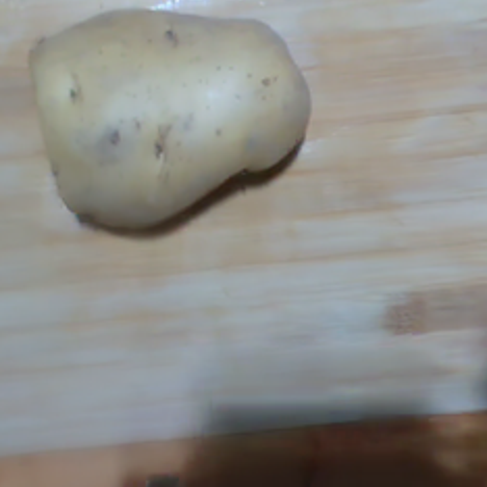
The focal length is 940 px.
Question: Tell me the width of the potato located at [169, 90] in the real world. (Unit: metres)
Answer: 0.099 m

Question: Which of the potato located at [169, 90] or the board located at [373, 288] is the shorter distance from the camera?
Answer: the potato

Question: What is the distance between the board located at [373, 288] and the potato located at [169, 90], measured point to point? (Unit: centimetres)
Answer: 13.1 cm

